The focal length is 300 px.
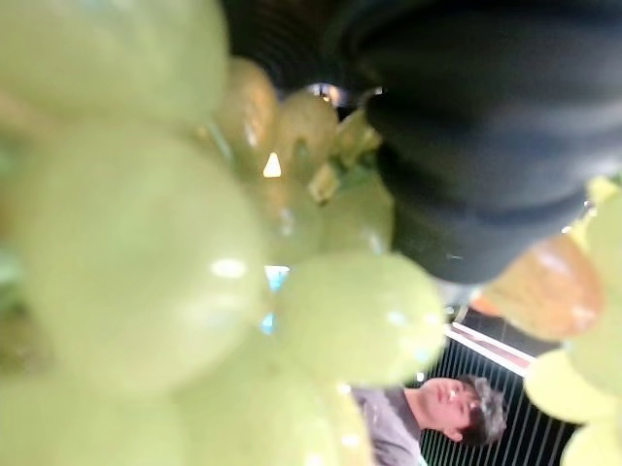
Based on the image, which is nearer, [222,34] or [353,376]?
[222,34]

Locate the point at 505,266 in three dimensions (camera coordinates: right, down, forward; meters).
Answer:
(0.041, 0.004, 0.067)

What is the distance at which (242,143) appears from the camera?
0.227ft

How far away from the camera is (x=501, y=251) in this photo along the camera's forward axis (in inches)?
2.50

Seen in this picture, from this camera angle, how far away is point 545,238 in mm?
62

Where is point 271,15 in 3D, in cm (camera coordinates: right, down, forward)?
(-0.9, -4.8, 6.2)

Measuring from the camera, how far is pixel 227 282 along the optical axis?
0.278ft

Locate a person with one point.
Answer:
[437,416]

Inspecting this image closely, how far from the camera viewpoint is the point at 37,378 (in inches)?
2.90

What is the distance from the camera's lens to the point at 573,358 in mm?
89

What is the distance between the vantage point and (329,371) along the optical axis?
0.096 meters

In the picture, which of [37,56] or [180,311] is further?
[180,311]

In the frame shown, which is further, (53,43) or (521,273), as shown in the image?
(521,273)

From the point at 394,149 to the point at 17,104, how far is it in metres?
0.067

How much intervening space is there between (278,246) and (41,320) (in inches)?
2.57

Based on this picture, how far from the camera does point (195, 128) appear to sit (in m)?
0.063

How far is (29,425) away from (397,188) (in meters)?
0.099
